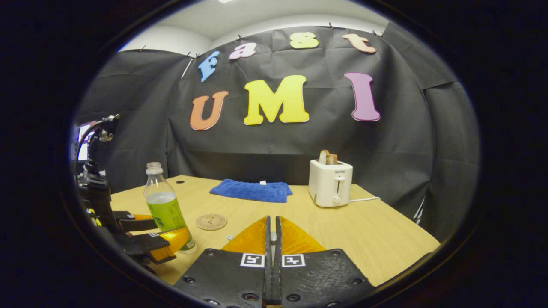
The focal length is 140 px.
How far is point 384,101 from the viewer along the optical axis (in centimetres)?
46.5

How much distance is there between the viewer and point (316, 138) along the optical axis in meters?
0.62

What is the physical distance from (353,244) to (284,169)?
0.52 metres

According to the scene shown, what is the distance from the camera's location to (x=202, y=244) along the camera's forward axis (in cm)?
20.9

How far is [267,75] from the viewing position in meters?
0.68

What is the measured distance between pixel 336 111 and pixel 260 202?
0.57m

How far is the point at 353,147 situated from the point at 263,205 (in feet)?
1.64

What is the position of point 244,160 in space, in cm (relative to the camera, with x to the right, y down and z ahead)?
(-17.4, 1.2, 73.0)

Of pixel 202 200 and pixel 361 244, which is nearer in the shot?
pixel 361 244

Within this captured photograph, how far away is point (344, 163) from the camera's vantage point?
1.520 ft

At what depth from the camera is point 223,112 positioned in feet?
2.50

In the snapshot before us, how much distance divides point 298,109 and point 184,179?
827 millimetres

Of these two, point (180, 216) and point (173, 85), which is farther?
point (173, 85)

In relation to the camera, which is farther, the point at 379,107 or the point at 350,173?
the point at 379,107

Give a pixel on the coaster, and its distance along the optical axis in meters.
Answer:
(211, 222), 0.310 meters

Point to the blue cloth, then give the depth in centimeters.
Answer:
(250, 190), 57.6 centimeters

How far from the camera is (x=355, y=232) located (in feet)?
0.81

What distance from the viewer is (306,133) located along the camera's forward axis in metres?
0.64

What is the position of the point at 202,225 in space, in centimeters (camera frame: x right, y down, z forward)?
(-19.7, 20.7, 28.4)
